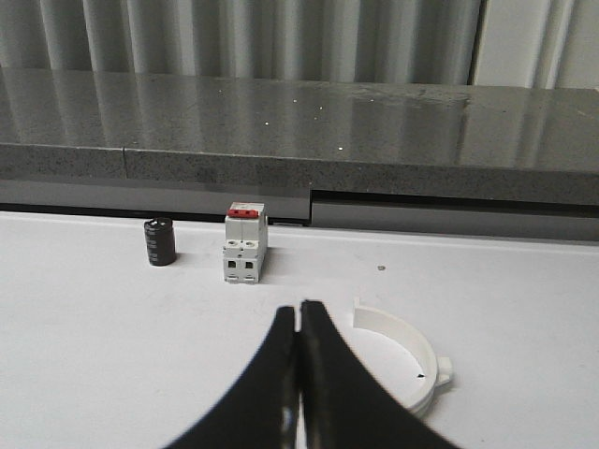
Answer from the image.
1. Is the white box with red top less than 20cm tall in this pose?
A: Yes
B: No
A
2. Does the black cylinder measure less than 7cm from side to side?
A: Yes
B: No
A
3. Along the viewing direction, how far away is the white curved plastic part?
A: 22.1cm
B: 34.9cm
B
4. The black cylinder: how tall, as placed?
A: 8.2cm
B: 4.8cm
B
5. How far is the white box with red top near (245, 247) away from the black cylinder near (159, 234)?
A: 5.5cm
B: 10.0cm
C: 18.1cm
B
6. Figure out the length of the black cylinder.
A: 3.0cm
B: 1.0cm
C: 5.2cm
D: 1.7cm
C
